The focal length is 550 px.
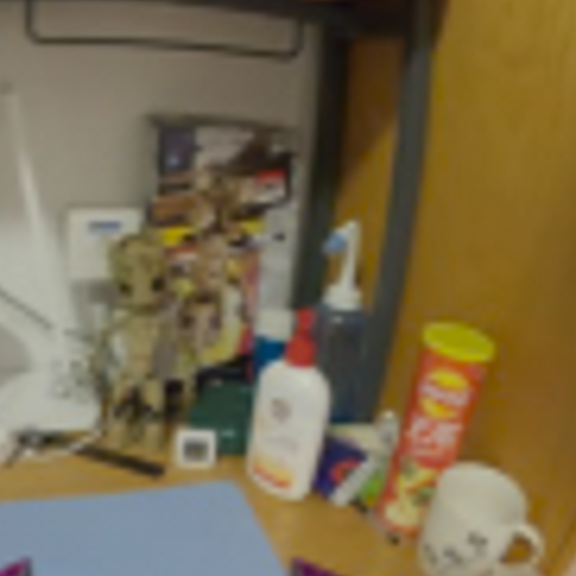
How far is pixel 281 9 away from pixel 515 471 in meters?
0.532

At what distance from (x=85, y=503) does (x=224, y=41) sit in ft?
1.894

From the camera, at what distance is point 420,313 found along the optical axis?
0.625m

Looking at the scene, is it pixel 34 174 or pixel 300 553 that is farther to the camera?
pixel 34 174

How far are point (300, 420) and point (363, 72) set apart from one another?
445 millimetres

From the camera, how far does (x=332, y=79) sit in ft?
2.321

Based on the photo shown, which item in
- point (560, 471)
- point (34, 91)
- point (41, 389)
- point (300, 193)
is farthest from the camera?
point (300, 193)

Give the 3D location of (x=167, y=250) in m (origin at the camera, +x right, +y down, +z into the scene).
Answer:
(-0.144, -0.048, 0.664)

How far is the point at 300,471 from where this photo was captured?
1.787 ft

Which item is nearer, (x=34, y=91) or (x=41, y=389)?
(x=34, y=91)

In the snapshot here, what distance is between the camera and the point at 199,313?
27.98 inches

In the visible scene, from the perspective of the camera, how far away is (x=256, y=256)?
0.716 meters

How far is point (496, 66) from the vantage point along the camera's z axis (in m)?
0.483

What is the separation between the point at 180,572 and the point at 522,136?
506 mm

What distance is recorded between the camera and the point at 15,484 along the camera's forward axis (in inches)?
19.99

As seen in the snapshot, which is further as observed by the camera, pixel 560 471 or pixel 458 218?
pixel 458 218

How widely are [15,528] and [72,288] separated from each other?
1.107 feet

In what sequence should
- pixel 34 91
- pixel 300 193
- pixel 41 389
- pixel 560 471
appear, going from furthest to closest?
pixel 300 193, pixel 41 389, pixel 34 91, pixel 560 471

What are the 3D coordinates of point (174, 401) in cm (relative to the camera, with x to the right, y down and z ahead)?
(-14.7, 14.9, 70.7)

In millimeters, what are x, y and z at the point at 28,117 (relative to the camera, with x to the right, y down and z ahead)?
(-301, -217, 599)

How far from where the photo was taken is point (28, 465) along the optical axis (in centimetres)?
53.9

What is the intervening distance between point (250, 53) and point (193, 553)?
518 millimetres

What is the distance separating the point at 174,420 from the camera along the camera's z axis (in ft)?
2.193
